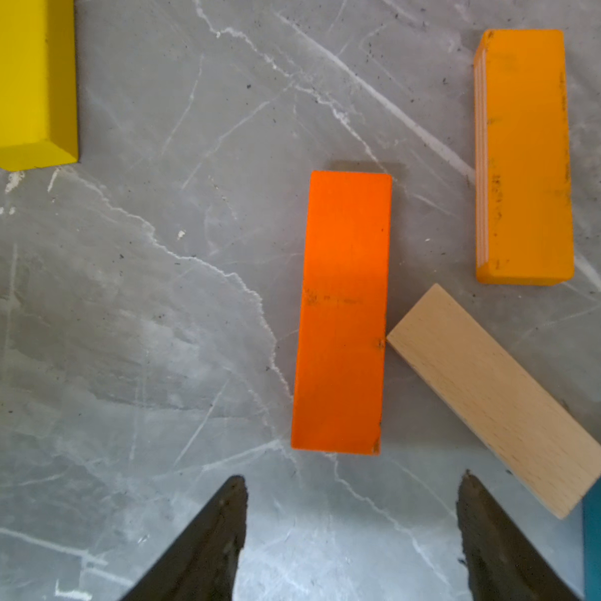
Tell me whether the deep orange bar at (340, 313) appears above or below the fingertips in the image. above
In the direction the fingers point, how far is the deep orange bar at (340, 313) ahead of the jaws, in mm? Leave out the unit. 35
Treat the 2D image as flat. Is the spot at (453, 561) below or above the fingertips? below
